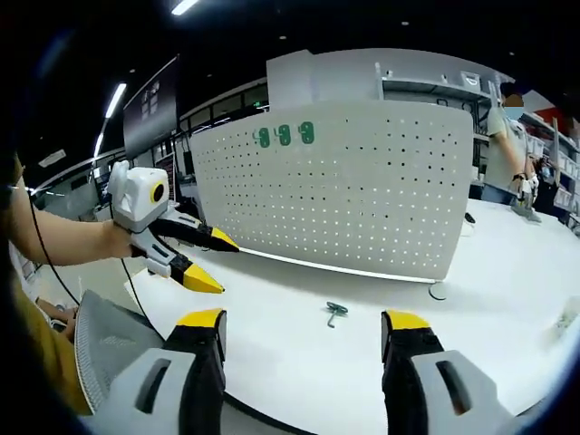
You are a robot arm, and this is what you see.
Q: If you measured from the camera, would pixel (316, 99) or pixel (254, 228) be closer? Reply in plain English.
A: Going with pixel (254, 228).
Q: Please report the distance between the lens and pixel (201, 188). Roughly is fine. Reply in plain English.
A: Close to 54 cm.
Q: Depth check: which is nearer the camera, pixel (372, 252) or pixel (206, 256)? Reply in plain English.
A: Pixel (372, 252) is closer to the camera.
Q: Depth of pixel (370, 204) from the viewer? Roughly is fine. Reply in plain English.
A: Estimated at 35 cm.
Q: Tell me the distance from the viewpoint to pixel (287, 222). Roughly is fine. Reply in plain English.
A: Depth: 45 cm.
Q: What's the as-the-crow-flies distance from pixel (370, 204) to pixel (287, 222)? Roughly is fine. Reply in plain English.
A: Around 20 cm, point to point.
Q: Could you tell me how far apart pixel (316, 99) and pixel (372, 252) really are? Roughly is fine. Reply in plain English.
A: Close to 283 cm.
